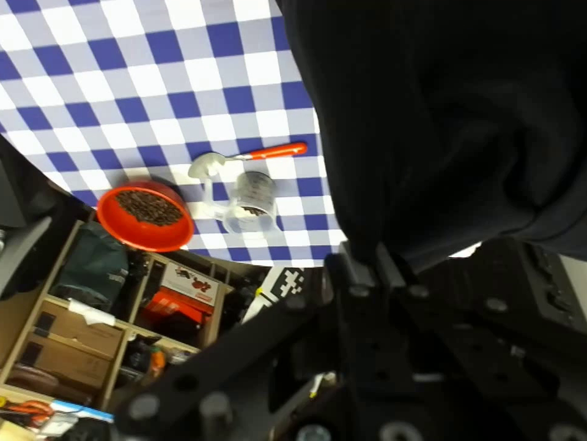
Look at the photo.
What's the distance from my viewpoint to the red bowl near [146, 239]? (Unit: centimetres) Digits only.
80.7
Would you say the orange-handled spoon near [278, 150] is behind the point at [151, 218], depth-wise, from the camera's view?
no
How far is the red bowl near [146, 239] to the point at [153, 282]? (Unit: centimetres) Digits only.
111.3
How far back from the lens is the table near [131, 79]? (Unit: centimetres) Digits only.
61.6
